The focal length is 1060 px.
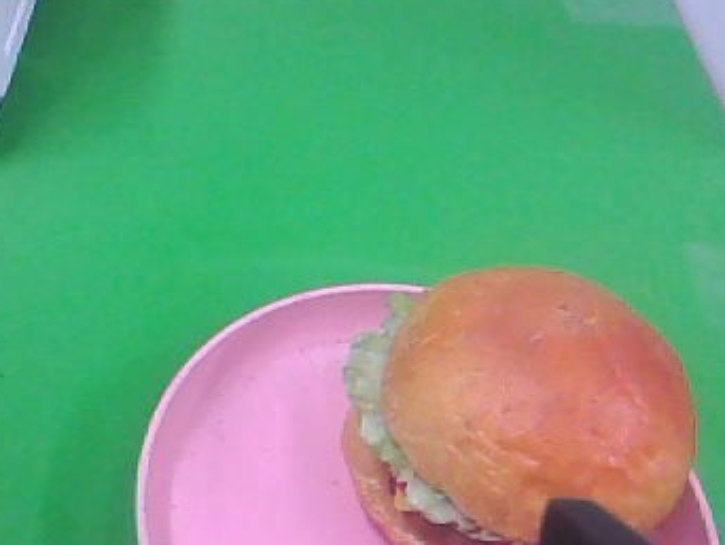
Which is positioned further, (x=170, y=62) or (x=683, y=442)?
(x=170, y=62)

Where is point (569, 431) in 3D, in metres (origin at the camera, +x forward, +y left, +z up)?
(0.332, -0.062, -0.048)

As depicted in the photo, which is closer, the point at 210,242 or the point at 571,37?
the point at 210,242

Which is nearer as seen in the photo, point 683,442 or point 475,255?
point 683,442

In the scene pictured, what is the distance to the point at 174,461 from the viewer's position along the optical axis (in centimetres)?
39.5

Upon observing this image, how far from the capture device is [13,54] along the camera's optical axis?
0.53m

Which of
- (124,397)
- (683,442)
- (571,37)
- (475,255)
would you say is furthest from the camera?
(571,37)

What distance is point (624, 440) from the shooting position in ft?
1.10

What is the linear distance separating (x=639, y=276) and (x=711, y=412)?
3.01 inches

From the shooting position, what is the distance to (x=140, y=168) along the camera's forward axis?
0.52m

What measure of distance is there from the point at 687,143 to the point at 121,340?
32.3cm

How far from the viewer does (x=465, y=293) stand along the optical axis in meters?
0.36

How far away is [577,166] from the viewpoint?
56.1 cm

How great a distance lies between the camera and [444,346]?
0.35 metres

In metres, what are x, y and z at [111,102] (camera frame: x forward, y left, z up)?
(0.547, 0.131, 0.089)

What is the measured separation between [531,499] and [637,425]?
4.0 cm

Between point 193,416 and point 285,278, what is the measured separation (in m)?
0.09

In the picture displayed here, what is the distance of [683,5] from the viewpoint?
2.245ft

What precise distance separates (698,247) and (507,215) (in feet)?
0.30

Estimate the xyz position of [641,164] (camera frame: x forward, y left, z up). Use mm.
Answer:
(570, -142, 56)

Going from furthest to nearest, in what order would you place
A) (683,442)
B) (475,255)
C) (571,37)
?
(571,37) > (475,255) > (683,442)

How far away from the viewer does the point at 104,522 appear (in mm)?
384

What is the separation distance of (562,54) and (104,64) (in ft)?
0.85
